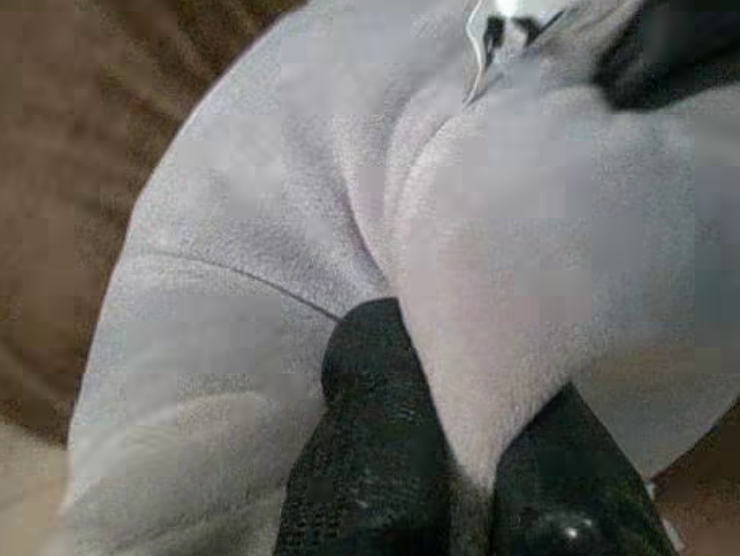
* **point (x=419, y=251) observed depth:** 78 millimeters
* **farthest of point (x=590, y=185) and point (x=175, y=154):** Point (x=175, y=154)
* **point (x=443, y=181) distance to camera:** 80 millimeters
